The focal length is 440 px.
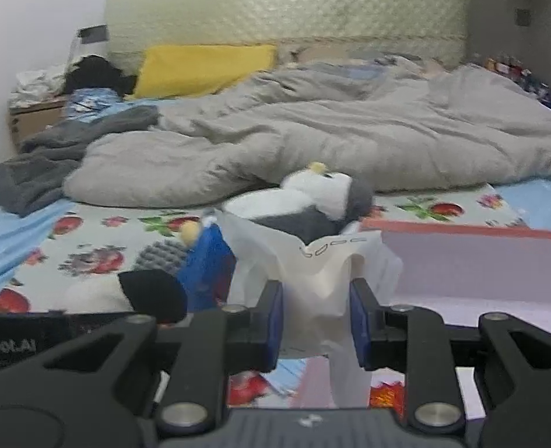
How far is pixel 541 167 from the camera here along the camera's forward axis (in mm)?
834

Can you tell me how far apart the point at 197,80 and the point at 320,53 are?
59.8cm

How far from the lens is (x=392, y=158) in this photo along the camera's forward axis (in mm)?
831

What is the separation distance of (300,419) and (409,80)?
1.32 meters

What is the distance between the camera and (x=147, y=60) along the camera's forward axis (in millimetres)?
1882

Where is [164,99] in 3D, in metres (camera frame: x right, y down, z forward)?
(-0.484, -0.527, 1.771)

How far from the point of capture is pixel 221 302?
20.69 inches

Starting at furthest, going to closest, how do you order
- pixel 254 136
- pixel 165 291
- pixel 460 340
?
pixel 254 136 > pixel 165 291 > pixel 460 340

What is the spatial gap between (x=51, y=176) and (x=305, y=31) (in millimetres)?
1414

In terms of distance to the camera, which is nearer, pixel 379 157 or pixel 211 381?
pixel 211 381

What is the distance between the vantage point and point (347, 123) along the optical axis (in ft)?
3.11

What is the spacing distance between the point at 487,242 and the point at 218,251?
1.112 ft

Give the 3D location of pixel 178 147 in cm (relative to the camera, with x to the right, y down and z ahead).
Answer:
(-23.4, -17.9, 101.1)

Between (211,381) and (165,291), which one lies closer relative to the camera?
(211,381)

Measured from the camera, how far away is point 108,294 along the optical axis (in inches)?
7.92

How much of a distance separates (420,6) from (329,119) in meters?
1.30

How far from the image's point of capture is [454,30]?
186.1cm

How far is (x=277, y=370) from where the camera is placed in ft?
1.61

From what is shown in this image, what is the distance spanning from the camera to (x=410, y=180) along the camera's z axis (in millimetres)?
838

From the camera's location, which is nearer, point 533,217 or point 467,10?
point 533,217

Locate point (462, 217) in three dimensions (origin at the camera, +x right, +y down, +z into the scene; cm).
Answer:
(34.6, -0.8, 75.2)

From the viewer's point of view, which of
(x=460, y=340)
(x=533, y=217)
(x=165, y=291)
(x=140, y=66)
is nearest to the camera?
(x=460, y=340)

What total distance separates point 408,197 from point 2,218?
90.7 centimetres
